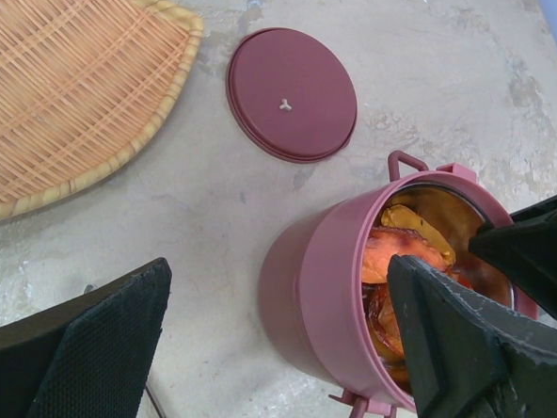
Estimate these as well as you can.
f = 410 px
Q: The orange woven tray @ 51,50 lands on which side, right or left, if the image is flipped top-to-bottom?
A: left
Q: If the camera's view of one object were obstructed by the other after lining them up, which would be doing the obstructing, the food @ 391,241 or the lid @ 292,100?
A: the food
Q: Which way in the image would the food @ 391,241 need to slide to cover the lid @ 292,100, right or left?
A: left
Q: If someone slid the food @ 391,241 farther out on the gripper's same side, would it move left or right as seen by the camera?
A: right
